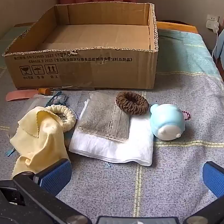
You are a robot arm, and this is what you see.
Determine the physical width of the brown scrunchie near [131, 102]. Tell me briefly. Just about 48 mm.
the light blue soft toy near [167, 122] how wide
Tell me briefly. About 46 mm, judging by the image.
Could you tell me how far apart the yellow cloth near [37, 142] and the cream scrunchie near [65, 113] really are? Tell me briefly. Approximately 55 mm.
